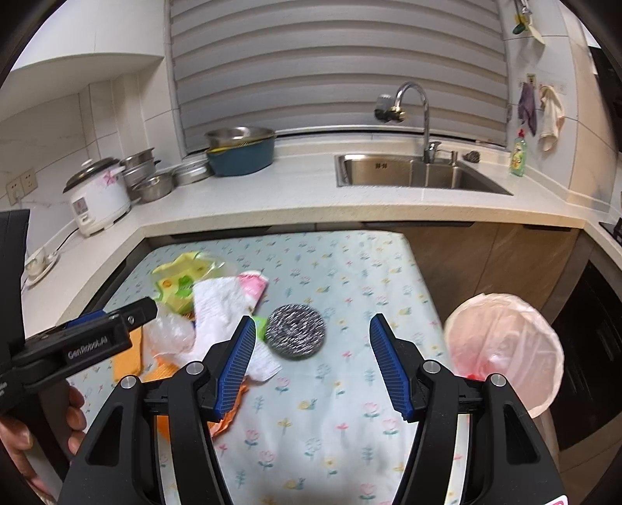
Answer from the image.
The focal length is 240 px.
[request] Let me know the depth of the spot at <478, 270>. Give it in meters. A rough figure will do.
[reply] Estimated at 0.61m.
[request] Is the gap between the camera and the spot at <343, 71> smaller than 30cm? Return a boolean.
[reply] false
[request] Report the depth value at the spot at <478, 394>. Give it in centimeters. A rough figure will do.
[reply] It's 6cm away.
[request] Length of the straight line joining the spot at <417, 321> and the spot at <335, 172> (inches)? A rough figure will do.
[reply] The distance is about 22in.
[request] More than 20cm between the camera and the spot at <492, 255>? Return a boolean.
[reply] true
